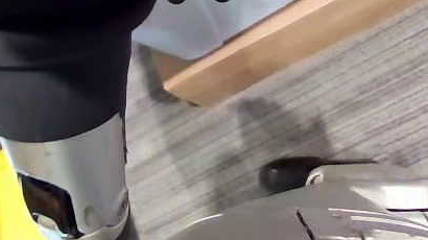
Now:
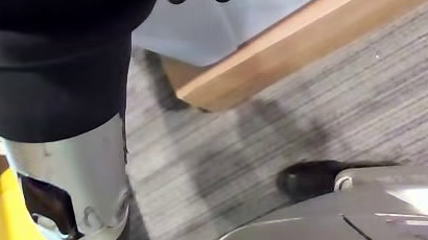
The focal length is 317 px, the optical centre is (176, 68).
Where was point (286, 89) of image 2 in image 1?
[273, 86]
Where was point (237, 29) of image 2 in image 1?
[222, 25]
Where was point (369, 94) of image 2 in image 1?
[352, 93]
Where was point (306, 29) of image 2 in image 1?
[290, 27]
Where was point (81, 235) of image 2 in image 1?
on the gripper
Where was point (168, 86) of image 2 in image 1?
[158, 78]
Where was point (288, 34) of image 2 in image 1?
[273, 32]
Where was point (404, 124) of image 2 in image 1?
[384, 124]
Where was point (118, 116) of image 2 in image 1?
on the gripper
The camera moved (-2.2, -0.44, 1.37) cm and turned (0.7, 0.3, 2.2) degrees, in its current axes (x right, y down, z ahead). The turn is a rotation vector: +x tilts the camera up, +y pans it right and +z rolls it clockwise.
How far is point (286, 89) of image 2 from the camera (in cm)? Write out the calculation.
In image 1: (273, 86)
Lens distortion: small
Corrected for the turn = (273, 86) rotated by (-0.7, -0.3, -2.2) degrees = (272, 86)
Shift in x = 272 - 286 = -14 px
Pixels from centre = 272 - 176 = 96 px
Depth = (focal length * move right - pixels from centre * move ahead) / shift = (317 * (-2.2) - 96 * 1.37) / (-14) = (-697.4 - 131.52) / (-14) = -828.92 / (-14) = 59.2 cm
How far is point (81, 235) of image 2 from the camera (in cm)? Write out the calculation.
In image 1: it moves with the camera, so can't triangulate
Estimated depth: about 8.7 cm
